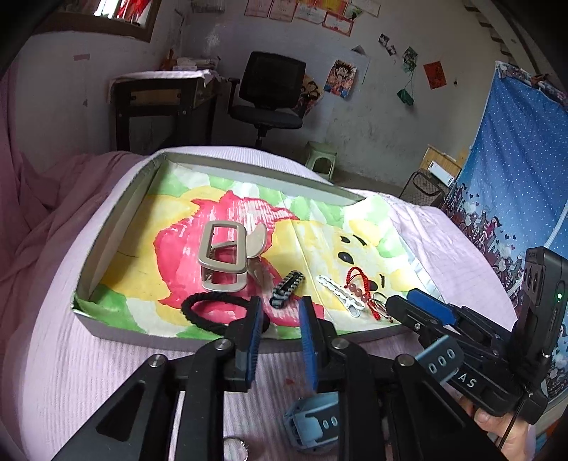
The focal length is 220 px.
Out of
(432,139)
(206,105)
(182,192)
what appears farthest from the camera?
(432,139)

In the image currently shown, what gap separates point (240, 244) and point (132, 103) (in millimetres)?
918

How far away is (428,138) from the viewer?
197.8 centimetres

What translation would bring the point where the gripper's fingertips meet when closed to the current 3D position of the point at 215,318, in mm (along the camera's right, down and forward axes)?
(-42, 13, 5)

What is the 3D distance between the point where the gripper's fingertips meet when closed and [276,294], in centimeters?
4.3

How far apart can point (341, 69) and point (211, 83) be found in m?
1.274

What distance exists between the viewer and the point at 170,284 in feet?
0.496

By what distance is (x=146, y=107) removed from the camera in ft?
2.036

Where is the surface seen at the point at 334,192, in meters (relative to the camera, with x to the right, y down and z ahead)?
(0.093, -0.094, 0.361)

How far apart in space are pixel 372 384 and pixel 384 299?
0.632 feet

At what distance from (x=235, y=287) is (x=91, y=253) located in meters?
0.112

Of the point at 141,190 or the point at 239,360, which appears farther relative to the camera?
the point at 141,190

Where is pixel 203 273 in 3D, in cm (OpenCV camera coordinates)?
(-5.8, 2.0, 15.9)

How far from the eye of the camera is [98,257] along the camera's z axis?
11.8 centimetres

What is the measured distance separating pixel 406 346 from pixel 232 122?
2038 mm

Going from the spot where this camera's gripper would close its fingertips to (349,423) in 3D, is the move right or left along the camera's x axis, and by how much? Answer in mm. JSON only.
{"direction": "right", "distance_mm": 18}

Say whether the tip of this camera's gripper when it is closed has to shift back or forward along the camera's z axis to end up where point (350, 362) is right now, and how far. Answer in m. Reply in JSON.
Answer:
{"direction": "back", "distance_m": 0.065}

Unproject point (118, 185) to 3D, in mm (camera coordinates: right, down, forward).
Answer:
(-269, -103, 281)

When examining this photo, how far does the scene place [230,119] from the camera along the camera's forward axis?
1684mm

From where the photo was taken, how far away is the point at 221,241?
212mm

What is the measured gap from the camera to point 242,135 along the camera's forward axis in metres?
1.818

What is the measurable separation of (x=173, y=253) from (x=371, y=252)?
9.97 inches

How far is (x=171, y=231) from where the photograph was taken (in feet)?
0.643

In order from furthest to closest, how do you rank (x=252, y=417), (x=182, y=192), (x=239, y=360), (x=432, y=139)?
(x=432, y=139) → (x=182, y=192) → (x=252, y=417) → (x=239, y=360)

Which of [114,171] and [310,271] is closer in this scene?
[310,271]

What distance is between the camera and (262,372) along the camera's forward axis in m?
0.130

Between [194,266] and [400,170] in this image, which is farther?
[400,170]
